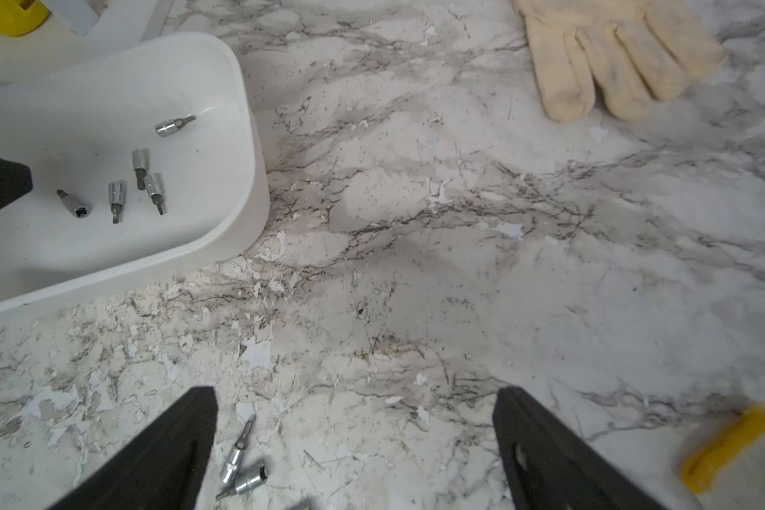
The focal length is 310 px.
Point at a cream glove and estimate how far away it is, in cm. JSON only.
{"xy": [613, 25], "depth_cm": 25.8}
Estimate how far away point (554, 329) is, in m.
0.209
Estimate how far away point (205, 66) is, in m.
0.248
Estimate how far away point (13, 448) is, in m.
0.221
